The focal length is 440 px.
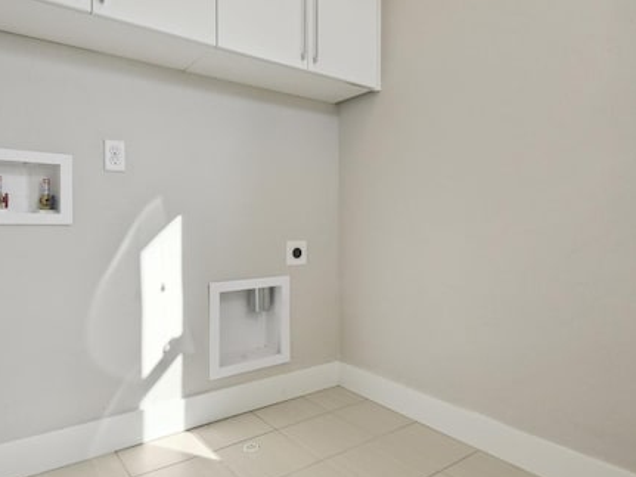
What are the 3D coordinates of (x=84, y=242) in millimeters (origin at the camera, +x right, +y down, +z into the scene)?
(-943, 18, 1735)

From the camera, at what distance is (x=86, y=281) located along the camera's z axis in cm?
174

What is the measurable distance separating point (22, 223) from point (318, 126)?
1528 mm

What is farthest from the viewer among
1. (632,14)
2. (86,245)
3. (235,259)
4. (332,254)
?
(332,254)

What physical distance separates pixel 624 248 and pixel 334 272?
1.44 meters

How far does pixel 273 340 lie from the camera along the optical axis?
7.93 feet

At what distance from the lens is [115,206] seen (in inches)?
71.1

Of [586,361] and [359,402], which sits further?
[359,402]

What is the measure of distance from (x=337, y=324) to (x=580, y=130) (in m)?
1.58

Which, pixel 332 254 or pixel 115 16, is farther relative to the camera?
pixel 332 254

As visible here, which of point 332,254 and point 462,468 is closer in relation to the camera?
point 462,468

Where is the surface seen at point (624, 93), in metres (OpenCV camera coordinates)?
(1.02, -0.48, 1.50)

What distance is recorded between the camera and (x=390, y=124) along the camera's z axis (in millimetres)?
2267

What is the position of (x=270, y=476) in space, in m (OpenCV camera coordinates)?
(-0.18, 0.90, 1.68)

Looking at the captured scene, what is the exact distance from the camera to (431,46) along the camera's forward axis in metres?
2.05

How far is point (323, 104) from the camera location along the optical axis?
8.22 feet

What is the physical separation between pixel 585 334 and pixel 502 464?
2.07 ft

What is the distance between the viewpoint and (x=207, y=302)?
82.4 inches

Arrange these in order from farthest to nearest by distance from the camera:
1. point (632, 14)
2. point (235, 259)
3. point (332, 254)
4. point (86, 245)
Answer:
point (332, 254)
point (235, 259)
point (86, 245)
point (632, 14)

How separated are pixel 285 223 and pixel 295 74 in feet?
2.51

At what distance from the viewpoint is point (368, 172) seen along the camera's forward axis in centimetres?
240

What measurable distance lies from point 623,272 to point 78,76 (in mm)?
2126

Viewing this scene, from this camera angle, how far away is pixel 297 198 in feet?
7.92
